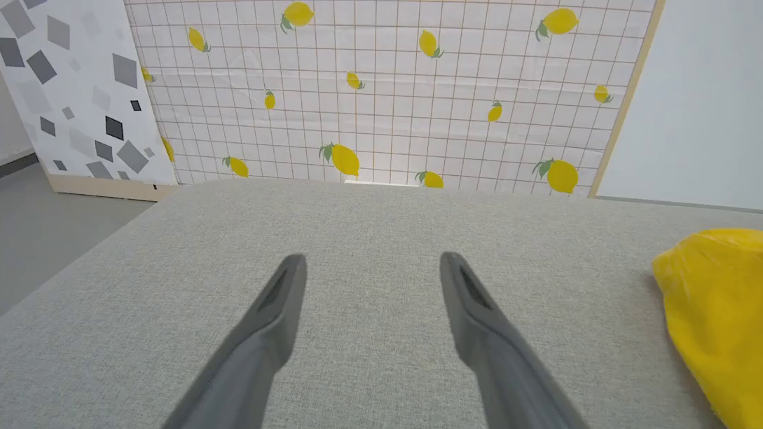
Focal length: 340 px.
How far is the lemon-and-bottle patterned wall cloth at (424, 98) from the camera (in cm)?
89.1
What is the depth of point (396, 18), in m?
0.774
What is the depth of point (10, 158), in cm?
139.3
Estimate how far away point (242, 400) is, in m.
0.065
